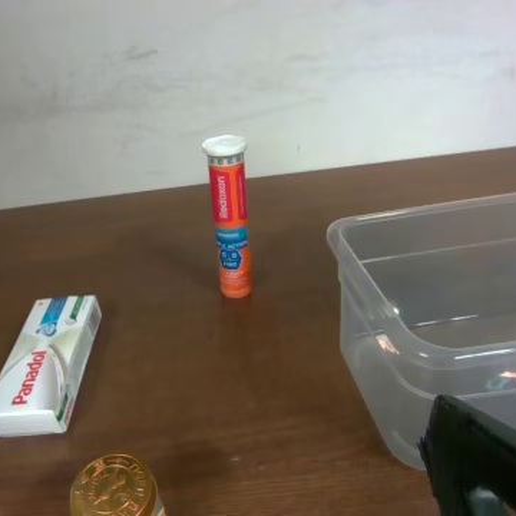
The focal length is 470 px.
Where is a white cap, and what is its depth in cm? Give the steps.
Location: (224, 145)
Edge pixels: (202, 146), (245, 146)
Size in the image = 245 - 202 = 43 px
Actual size: about 3.1 cm
Depth = focal length * actual size / size in the image = 470 * 3.1 / 43 = 33.9 cm
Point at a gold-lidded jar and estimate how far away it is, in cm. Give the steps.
Location: (115, 489)
Edge pixels: (73, 485), (155, 485)
Size in the image = 155 - 73 = 82 px
Actual size: about 3.7 cm
Depth = focal length * actual size / size in the image = 470 * 3.7 / 82 = 21.2 cm
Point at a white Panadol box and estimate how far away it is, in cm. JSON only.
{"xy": [26, 409], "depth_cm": 29.1}
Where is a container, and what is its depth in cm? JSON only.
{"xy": [500, 287], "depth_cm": 33.8}
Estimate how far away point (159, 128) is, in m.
0.583
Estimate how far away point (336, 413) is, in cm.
29.5
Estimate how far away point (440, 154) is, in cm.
62.4
